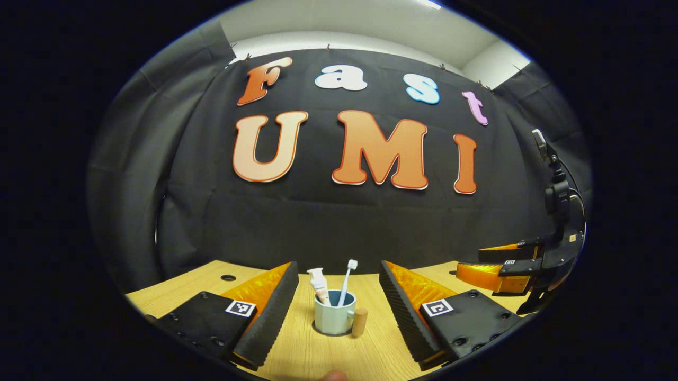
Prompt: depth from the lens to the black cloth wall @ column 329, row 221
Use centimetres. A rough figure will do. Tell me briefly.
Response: Somewhere near 62 cm.

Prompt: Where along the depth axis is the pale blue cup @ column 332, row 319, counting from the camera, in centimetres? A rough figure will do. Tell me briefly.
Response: Roughly 25 cm from the viewpoint.

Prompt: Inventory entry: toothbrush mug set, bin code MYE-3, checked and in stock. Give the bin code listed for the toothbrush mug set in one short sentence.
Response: The bin code is MYE-3.

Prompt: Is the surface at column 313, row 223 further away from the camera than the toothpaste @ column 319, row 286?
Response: Yes

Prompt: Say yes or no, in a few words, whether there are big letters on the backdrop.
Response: Yes, there are.

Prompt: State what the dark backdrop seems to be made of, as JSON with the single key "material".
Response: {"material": "fabric"}

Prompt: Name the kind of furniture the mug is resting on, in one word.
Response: Table

